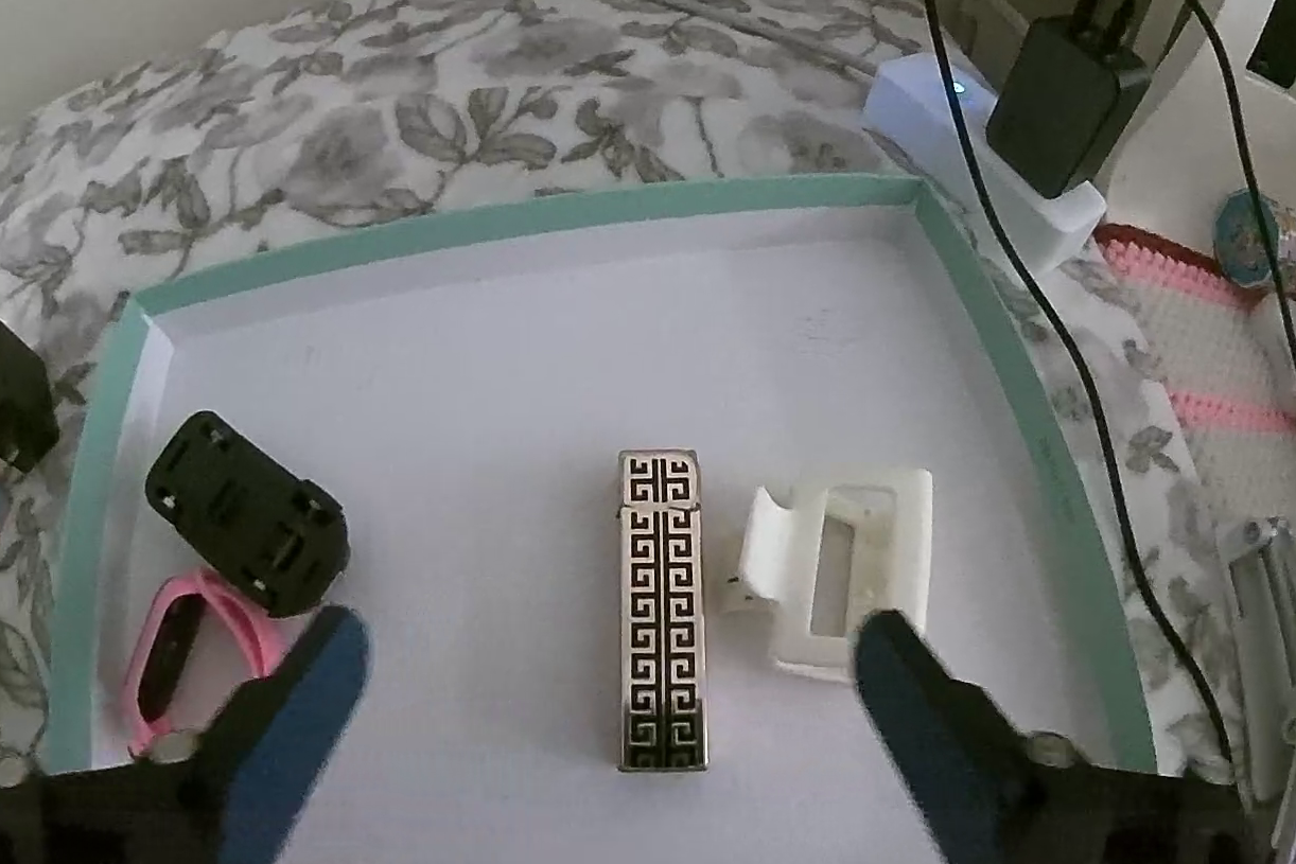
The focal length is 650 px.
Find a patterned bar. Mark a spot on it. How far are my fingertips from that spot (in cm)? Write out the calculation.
Where the fingertips would meet: at (610, 609), depth ≈ 12.9 cm
Patterned bar: at (660, 483), depth ≈ 16.1 cm
Ahead = object depth − fingertip depth = 16.1 − 12.9 = 3.2 cm
Right of the fingertips ≈ 1.3 cm
Down from the fingertips ≈ -2.3 cm
Straight-line distance = √(ahead² + right² + down²) = √(3.2² + 1.3² + (-2.3)²) = 4.1 cm
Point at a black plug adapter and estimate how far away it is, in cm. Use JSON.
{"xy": [1072, 90], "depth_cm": 16.0}
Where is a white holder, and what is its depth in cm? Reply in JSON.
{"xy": [885, 507], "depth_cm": 14.4}
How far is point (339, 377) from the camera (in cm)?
19.8
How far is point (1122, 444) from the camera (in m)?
0.18
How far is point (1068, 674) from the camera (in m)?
0.14
